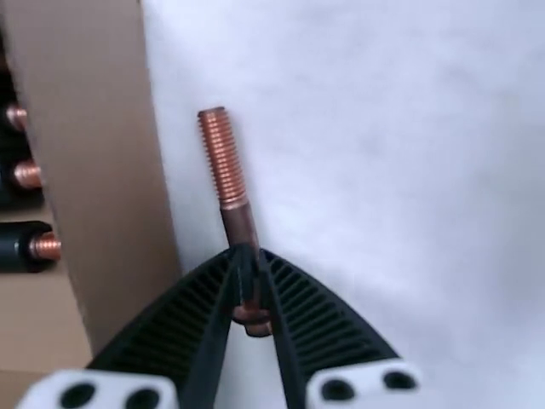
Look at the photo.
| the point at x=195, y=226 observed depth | 14 cm. |
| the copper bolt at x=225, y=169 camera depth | 12 cm. |
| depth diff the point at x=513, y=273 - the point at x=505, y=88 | 2 cm. |
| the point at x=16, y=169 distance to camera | 13 cm. |
